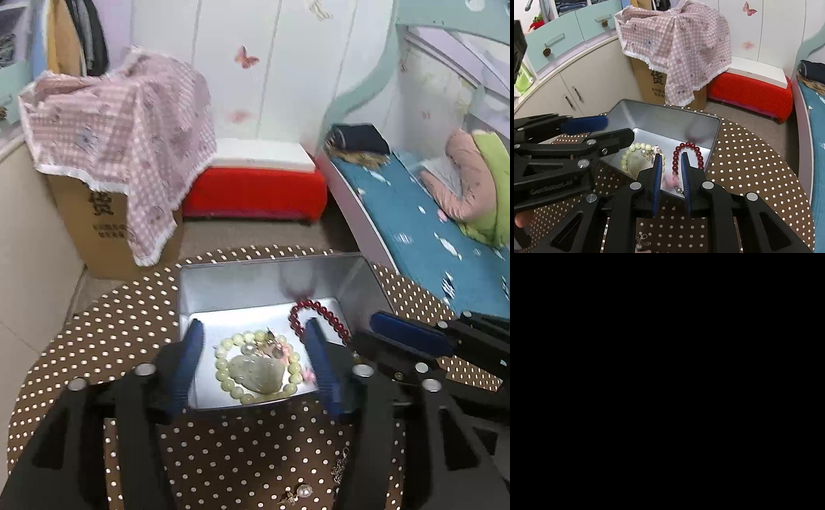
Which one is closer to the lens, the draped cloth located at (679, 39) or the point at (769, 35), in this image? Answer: The draped cloth located at (679, 39).
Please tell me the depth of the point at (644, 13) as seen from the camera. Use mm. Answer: ~762 mm.
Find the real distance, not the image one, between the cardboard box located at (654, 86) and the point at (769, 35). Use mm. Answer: ~1124 mm.
